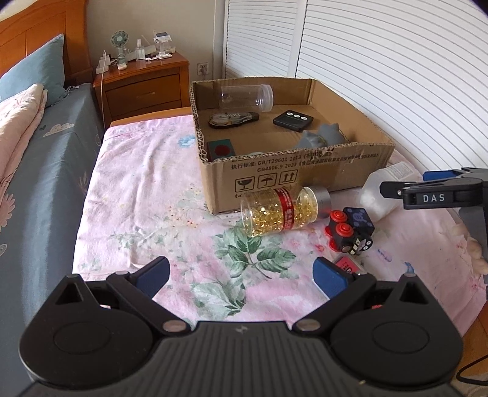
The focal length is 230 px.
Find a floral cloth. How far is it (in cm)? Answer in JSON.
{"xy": [145, 210], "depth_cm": 25.4}
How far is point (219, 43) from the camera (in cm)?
120.8
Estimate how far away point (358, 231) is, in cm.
21.4
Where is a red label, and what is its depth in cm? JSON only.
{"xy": [285, 199], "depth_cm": 21.6}
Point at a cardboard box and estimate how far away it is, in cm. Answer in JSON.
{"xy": [338, 167], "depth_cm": 24.4}
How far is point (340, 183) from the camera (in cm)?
27.1
